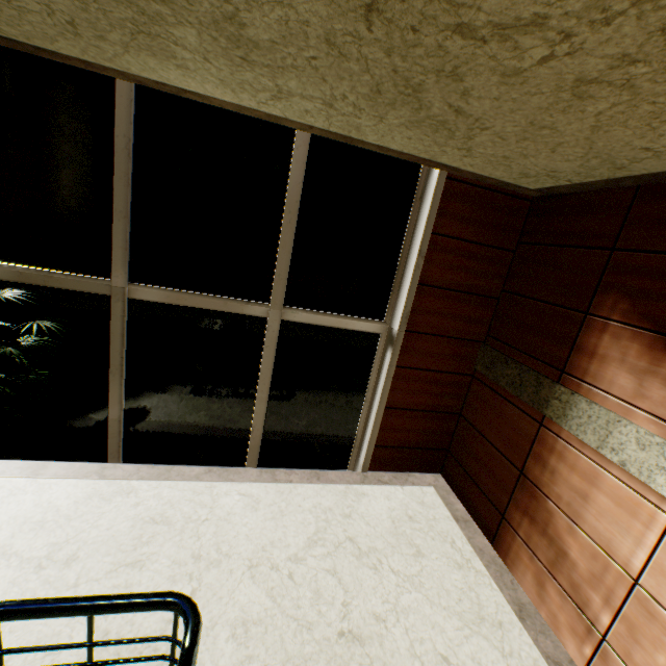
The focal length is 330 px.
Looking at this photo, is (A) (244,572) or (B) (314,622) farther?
(A) (244,572)

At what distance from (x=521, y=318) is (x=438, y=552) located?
2323mm

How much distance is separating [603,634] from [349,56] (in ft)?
12.4

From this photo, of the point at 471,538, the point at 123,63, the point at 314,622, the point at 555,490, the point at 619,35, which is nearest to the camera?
the point at 619,35

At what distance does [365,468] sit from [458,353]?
1710 mm

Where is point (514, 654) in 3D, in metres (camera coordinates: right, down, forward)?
(1.28, 2.27, 2.35)

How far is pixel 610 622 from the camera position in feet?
7.21

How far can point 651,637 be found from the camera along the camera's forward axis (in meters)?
1.98

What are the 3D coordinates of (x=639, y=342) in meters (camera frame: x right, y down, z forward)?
(2.07, 0.07, 2.25)

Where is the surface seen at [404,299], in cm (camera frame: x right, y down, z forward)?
(72, -34, 338)

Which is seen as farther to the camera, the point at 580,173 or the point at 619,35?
the point at 580,173

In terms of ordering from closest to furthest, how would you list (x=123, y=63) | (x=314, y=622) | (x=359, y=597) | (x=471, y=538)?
(x=123, y=63) → (x=314, y=622) → (x=359, y=597) → (x=471, y=538)

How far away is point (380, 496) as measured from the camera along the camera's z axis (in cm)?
358

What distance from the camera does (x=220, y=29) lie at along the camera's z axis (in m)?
1.50

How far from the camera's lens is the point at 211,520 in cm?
289

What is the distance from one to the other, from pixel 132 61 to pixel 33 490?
337 cm

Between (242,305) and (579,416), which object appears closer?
(579,416)

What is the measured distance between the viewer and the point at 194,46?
5.59ft

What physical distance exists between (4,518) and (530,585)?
13.9ft

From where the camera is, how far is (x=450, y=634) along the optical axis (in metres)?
2.39

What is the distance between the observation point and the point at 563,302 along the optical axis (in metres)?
2.84

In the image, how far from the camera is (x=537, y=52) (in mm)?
1223

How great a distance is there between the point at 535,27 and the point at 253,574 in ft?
11.2
